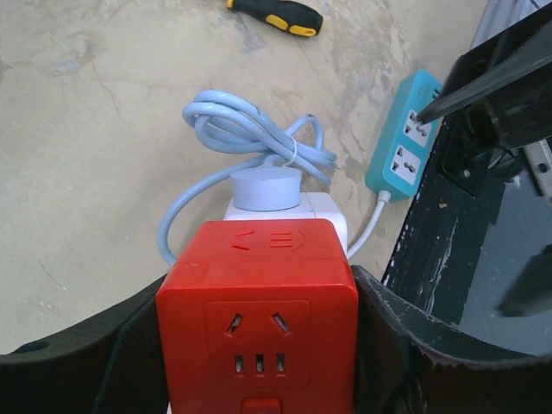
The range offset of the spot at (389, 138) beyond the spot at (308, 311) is 302 mm.
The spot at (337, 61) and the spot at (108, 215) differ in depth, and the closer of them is the spot at (108, 215).
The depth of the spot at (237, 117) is 228 mm.
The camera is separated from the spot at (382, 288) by 124 mm.
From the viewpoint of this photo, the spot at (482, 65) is 188 mm away.
